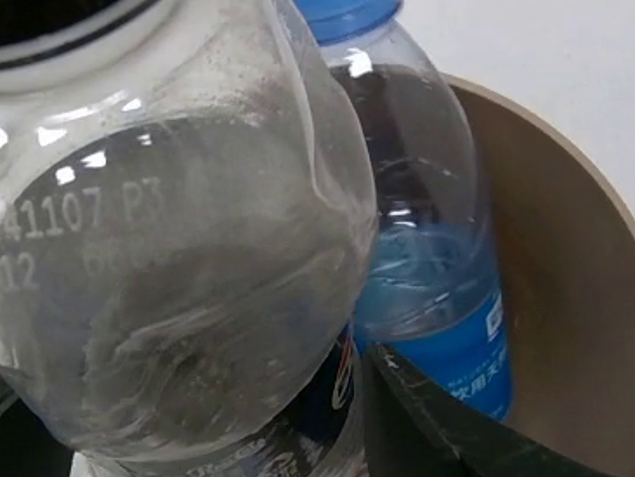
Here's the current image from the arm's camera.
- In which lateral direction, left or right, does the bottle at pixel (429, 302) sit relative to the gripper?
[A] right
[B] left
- A
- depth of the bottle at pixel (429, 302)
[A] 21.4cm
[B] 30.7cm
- A
